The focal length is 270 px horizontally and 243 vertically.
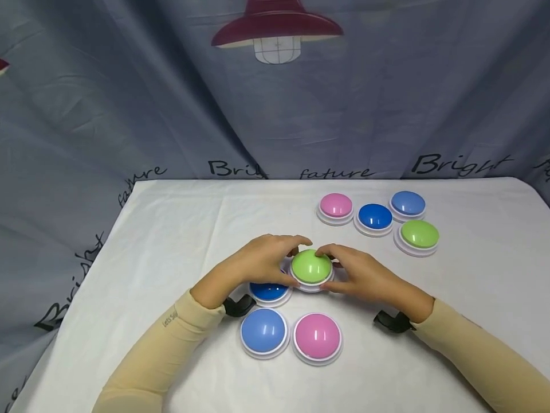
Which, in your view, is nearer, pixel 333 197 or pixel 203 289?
pixel 203 289

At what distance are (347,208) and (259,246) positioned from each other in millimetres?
265

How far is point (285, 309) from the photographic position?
481 mm

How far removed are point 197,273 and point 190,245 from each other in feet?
0.243

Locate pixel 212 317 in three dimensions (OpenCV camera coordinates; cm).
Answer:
(-9.4, 18.5, 41.2)

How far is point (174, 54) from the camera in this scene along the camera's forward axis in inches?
17.87

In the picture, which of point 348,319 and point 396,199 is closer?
point 348,319

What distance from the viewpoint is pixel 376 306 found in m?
0.449

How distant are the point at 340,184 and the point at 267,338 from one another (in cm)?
42.4

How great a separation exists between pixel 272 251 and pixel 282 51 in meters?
0.365

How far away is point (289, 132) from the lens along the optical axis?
58.9 cm

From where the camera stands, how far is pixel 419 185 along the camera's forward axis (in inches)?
26.26

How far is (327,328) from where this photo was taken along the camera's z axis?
460 mm

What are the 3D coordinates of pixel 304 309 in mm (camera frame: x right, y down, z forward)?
(53, 203, 481)

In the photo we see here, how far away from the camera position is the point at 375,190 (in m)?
0.653

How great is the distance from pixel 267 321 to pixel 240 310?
0.061m

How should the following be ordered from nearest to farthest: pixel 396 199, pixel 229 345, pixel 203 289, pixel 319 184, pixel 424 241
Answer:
pixel 203 289
pixel 229 345
pixel 424 241
pixel 396 199
pixel 319 184

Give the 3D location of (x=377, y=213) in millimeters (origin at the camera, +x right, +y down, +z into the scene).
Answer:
(233, 17, 608)

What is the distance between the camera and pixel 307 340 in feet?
1.469

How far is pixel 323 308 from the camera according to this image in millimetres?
483

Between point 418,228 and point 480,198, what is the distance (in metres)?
0.203

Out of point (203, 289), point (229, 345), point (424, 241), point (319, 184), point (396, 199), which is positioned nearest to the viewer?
point (203, 289)

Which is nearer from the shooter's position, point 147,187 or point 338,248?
point 338,248
